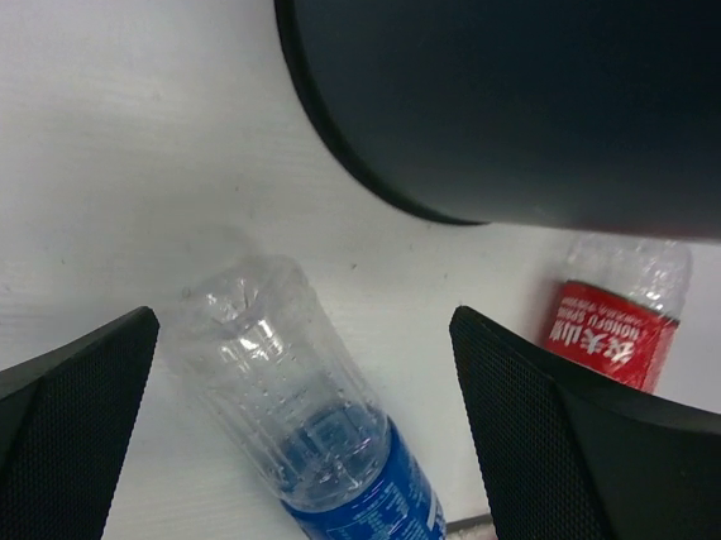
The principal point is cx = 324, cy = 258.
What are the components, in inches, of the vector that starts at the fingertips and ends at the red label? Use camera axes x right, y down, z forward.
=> (6.6, 0.7, 5.2)
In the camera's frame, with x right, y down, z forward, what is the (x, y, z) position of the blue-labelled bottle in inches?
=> (-1.3, 1.6, 9.5)
